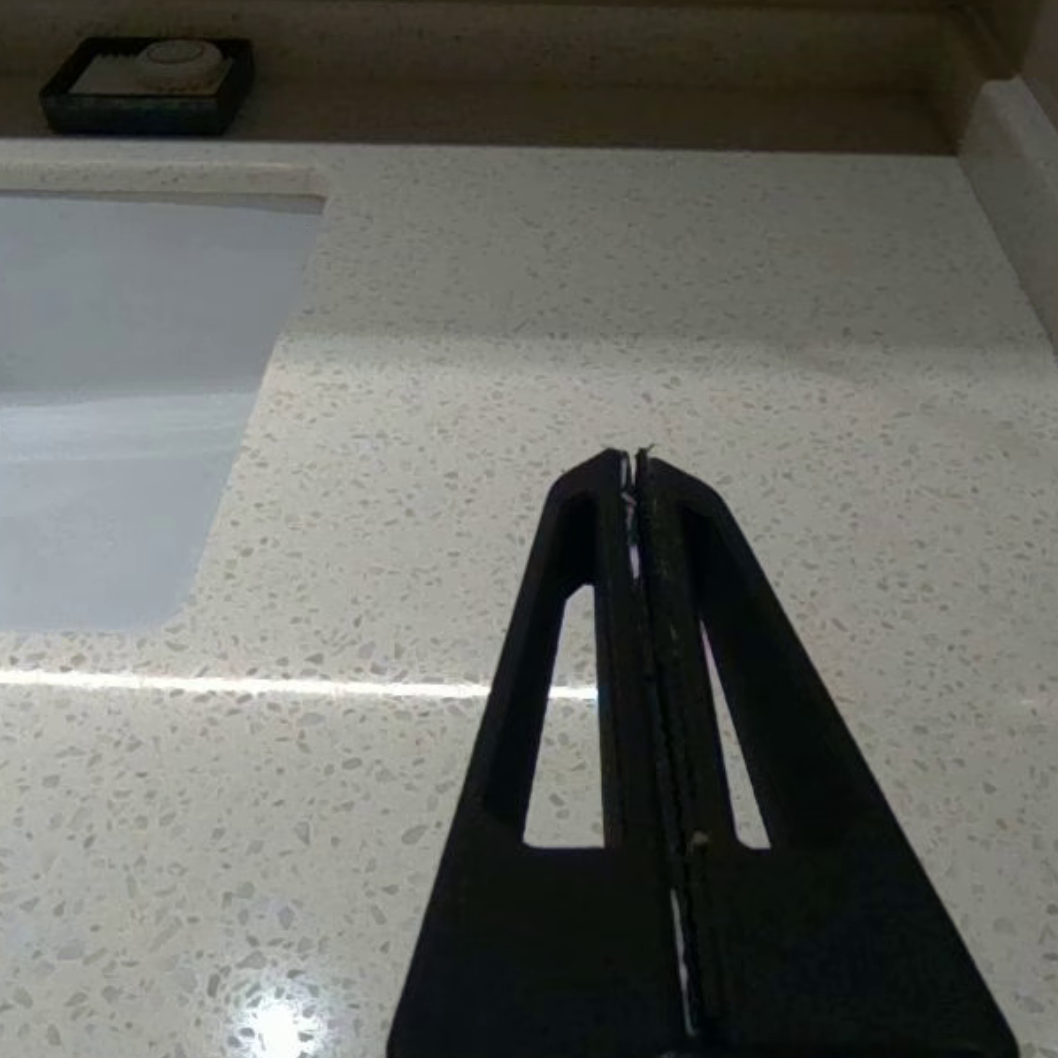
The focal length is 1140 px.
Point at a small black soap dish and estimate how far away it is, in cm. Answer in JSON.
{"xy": [154, 85], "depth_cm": 56.4}
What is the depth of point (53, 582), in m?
0.53
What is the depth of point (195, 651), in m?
0.32
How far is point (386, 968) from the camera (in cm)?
25.2
